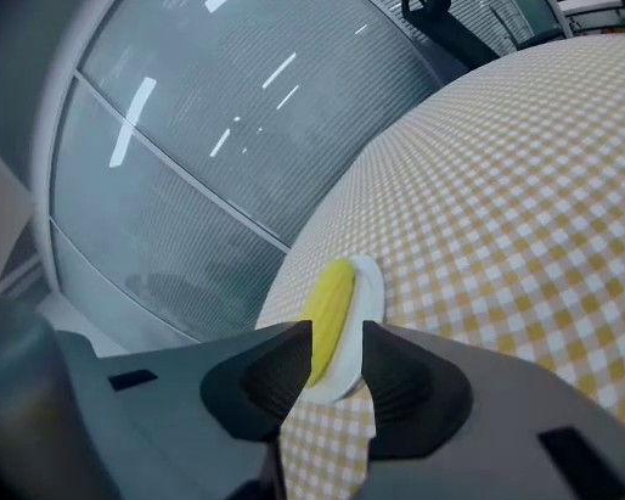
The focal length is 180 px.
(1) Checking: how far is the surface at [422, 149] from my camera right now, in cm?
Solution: about 27.1 cm
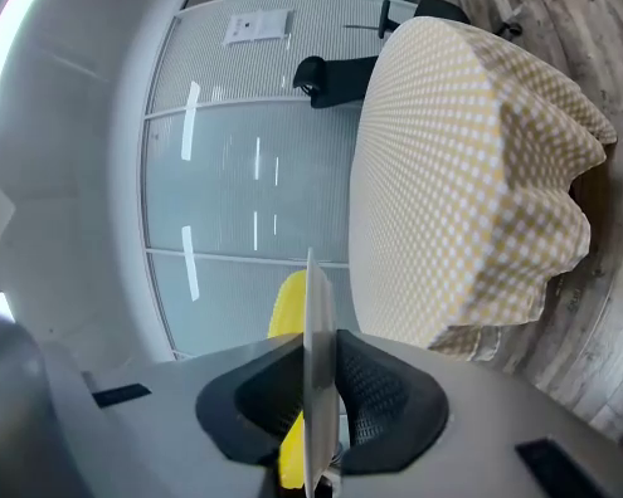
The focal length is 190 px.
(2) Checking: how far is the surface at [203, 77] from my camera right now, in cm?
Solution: about 98.1 cm
